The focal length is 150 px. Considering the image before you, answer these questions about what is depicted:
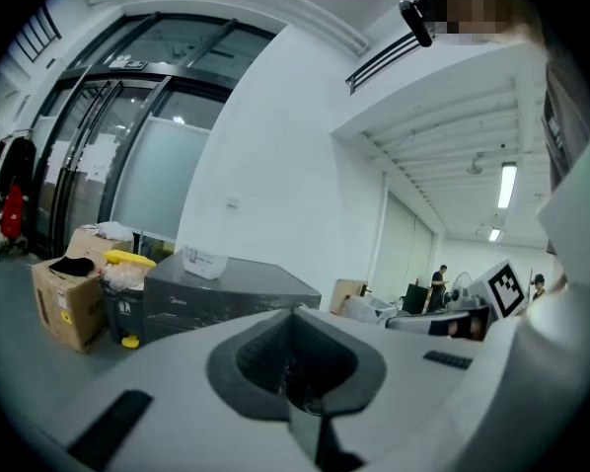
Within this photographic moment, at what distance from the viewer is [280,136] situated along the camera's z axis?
50.59 inches

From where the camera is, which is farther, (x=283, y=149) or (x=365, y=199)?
(x=365, y=199)

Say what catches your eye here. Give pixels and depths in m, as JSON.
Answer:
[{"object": "machine", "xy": [221, 295], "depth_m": 0.366}]

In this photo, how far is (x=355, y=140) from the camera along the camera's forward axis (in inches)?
65.97

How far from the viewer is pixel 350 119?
51.31 inches

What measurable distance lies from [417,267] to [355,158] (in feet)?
11.679

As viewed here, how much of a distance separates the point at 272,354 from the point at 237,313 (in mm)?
378

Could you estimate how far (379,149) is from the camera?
72.96 inches

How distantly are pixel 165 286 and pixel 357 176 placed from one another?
6.875ft

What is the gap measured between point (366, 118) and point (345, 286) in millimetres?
1940

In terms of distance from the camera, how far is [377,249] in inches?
81.84

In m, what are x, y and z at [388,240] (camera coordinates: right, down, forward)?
(1.692, 0.078, 2.462)

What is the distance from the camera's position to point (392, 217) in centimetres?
249.3

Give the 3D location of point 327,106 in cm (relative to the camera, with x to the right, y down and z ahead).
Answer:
(41.0, -162.1, 149.8)

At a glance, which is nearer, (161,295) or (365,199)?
(161,295)

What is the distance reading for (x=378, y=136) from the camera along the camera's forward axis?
5.487 ft

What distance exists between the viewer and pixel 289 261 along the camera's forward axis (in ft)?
4.687

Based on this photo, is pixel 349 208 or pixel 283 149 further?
pixel 349 208
